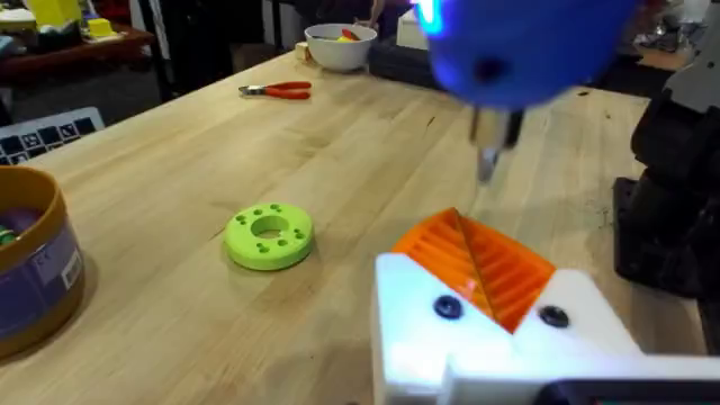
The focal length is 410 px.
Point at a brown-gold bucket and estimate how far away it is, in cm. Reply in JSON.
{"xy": [28, 270], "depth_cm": 28.3}
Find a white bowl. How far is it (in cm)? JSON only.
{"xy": [338, 45], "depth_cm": 80.5}
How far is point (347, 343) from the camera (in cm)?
33.0
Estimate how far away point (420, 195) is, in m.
0.505
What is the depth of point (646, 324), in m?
0.360
